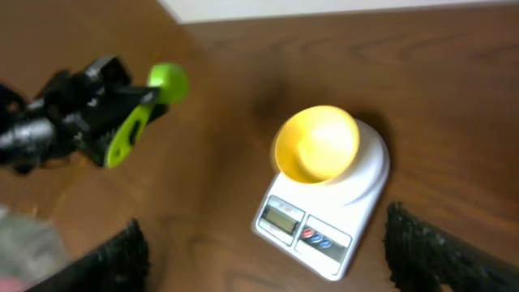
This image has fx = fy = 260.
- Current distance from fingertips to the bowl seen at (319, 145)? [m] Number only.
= 0.319
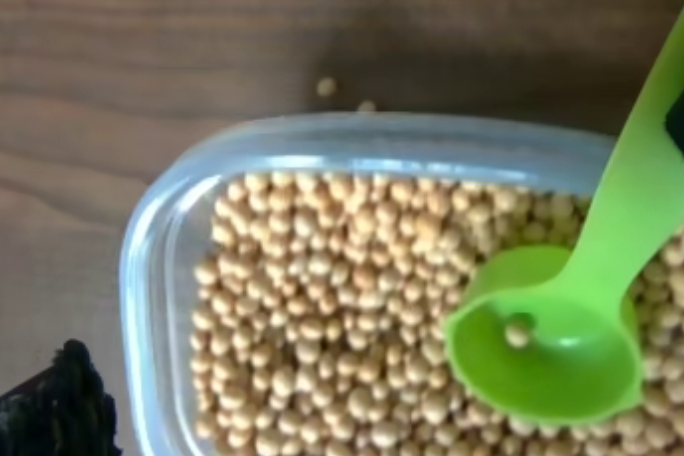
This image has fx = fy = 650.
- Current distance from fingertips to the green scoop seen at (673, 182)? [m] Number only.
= 0.071
